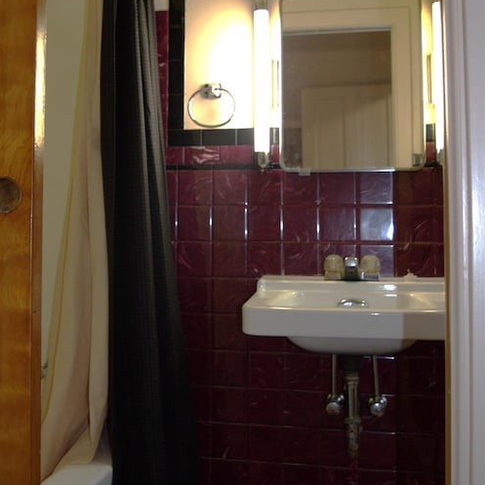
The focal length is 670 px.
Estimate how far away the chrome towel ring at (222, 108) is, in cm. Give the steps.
Edges: (186, 105), (235, 105)
Actual size ≈ 17.2 cm
Size in pixels = 235 - 186 = 49 px
Distance = focal length · actual size / size in pixels = 670 · 17.2 / 49 = 235.2 cm
